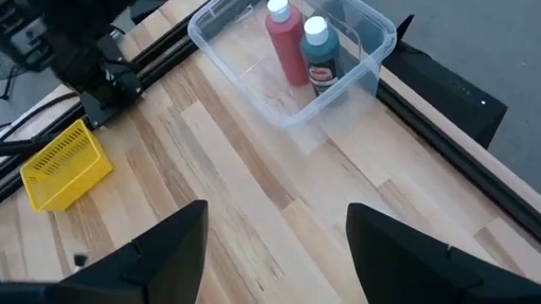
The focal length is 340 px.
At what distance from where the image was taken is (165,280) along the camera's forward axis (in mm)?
67

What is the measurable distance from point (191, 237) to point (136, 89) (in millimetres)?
642

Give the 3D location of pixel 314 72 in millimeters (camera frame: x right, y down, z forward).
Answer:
(60, -108, 477)

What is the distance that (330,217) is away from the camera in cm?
49.5

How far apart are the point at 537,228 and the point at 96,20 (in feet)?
1.705

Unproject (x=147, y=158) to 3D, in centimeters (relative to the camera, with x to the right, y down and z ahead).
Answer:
(-22.6, 1.2, 61.8)

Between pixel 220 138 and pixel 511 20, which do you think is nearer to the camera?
pixel 220 138

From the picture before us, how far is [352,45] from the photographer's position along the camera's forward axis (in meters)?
0.505

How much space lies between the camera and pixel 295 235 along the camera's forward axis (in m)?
0.497

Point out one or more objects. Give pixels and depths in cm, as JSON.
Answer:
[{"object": "dark bottle", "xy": [319, 54], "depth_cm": 44.4}, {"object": "red bottle", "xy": [285, 41], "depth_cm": 48.5}]

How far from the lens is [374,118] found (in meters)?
0.537

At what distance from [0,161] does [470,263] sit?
34.82 inches

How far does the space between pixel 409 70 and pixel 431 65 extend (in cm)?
5.6

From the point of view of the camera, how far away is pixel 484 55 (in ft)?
4.821

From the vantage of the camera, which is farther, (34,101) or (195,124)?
(34,101)

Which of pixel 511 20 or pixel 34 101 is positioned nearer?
pixel 511 20

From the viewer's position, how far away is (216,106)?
2.048 feet

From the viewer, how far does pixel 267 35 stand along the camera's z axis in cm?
65.7
